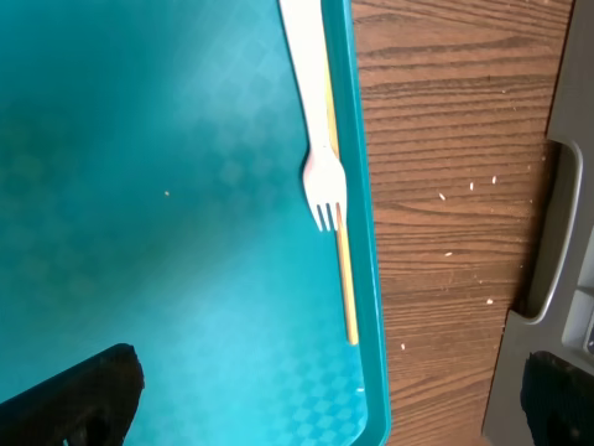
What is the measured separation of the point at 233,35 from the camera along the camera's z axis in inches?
8.50

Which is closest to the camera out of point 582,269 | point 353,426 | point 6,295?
point 6,295

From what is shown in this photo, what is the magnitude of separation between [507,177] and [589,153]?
0.056 metres

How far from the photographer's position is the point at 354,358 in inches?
12.27

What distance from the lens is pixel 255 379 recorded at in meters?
0.295

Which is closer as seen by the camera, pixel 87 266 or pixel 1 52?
pixel 1 52

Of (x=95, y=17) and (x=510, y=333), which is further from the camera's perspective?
(x=510, y=333)

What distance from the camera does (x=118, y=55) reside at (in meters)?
0.208

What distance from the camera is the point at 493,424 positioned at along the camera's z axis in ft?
1.236

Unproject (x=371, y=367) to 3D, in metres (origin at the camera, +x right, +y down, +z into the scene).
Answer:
(0.059, 0.113, 0.310)

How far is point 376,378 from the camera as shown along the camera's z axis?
0.312 m

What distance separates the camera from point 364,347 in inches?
12.03

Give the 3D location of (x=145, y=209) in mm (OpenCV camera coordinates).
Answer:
(-85, -7, 236)

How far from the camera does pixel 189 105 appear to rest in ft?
0.730

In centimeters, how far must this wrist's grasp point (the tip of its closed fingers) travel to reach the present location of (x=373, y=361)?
23.0

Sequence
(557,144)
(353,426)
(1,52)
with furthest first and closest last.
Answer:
(353,426), (557,144), (1,52)

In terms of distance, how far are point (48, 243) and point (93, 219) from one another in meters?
0.026

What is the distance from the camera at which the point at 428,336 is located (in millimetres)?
330

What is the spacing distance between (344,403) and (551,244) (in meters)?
0.210

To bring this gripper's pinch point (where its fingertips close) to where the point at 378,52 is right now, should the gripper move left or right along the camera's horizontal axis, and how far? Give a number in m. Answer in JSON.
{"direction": "right", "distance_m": 0.042}

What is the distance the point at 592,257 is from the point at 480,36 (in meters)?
0.172

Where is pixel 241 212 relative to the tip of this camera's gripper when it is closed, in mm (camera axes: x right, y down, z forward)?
(-41, -40, 155)

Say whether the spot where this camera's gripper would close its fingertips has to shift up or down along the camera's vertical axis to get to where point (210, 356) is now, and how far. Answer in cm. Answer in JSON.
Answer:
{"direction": "down", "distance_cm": 5.6}

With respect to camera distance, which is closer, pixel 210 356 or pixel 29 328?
pixel 29 328

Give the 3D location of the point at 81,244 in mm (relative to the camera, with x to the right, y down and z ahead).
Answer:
(-119, 12, 234)

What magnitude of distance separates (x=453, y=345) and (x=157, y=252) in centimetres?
25.5

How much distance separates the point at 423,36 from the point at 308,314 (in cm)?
19.8
